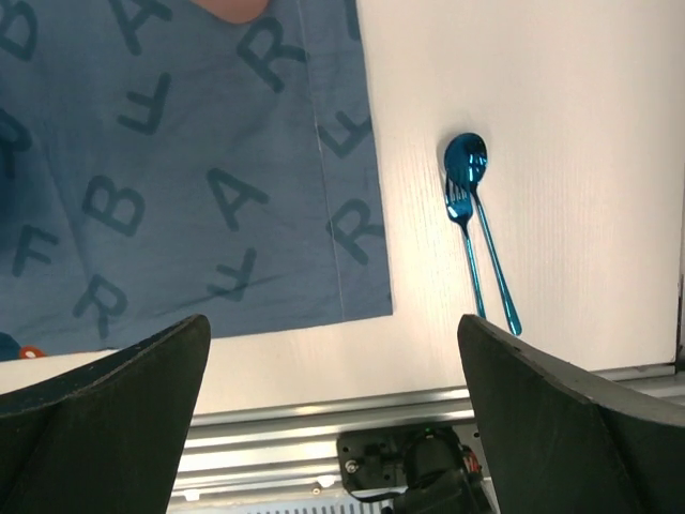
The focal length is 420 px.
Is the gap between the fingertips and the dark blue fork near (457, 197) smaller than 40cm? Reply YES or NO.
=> YES.
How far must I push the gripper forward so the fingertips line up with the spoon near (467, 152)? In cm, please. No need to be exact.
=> 23cm.
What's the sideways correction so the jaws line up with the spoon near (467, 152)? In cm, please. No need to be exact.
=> 11cm right.
